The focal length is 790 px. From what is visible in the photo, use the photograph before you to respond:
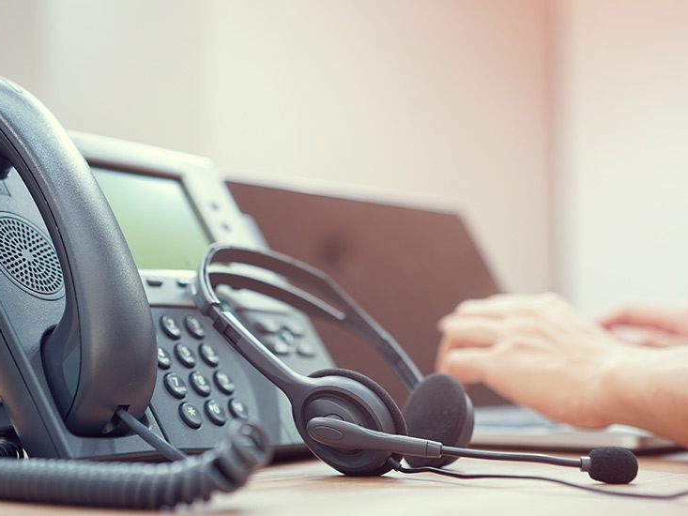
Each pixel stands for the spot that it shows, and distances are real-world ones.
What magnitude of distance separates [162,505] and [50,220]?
137 millimetres

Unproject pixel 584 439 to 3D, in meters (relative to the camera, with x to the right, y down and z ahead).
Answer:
(0.16, 0.12, 0.52)

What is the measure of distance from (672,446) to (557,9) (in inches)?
73.0

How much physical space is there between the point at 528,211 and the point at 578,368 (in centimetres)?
155

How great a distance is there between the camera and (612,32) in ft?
6.89

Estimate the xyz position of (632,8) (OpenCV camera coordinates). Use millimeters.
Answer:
(751, -650, 2064)

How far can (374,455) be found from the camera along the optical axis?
0.35 m

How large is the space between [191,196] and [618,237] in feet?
5.55

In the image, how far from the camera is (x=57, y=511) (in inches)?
9.9

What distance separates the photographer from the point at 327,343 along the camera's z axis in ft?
2.30

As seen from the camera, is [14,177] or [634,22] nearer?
[14,177]

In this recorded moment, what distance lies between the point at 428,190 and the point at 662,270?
0.65 metres

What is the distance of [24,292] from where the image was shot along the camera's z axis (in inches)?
13.9

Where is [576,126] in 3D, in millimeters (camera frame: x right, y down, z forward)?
(626, -355, 2130)

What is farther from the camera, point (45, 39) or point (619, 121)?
point (619, 121)

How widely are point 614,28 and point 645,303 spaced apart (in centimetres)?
150

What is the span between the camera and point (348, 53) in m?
1.61

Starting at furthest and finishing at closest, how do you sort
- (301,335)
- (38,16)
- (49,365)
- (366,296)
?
(38,16) → (366,296) → (301,335) → (49,365)

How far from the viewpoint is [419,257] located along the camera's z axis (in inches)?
34.2

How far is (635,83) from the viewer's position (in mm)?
2032

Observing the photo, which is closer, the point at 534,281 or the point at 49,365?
the point at 49,365

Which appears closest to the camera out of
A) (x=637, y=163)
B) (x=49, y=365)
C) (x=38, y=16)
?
(x=49, y=365)

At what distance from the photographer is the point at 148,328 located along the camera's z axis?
12.8 inches
